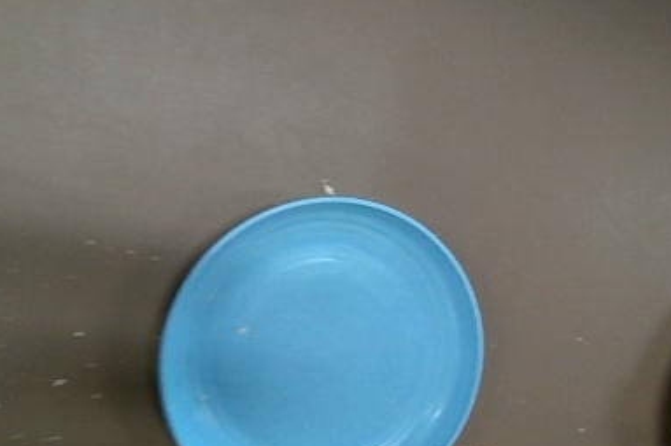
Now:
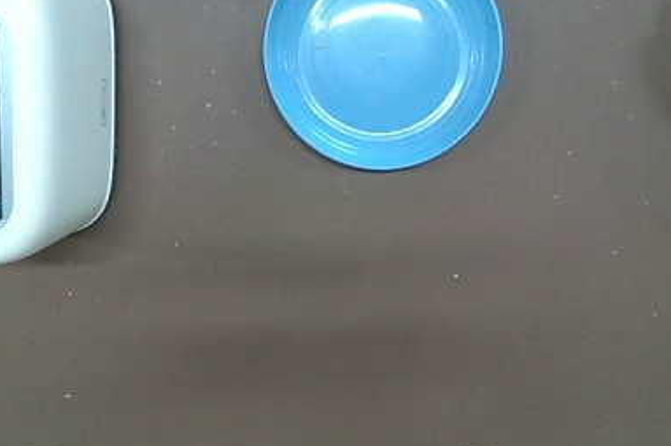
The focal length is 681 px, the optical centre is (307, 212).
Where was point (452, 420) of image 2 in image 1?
out of view
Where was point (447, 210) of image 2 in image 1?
out of view
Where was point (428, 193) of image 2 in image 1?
out of view
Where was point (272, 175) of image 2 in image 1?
out of view
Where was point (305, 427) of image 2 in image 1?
out of view
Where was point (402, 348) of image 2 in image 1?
out of view
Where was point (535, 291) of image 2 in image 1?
out of view
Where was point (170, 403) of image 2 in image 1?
out of view
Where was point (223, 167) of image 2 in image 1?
out of view
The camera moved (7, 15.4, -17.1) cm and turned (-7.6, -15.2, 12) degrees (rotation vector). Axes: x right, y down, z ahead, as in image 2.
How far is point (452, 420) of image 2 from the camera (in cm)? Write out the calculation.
Match in image 1: out of view, so can't triangulate
Estimated depth: about 65.1 cm
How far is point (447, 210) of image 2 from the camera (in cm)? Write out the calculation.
Match in image 1: out of view, so can't triangulate
Estimated depth: about 61.5 cm
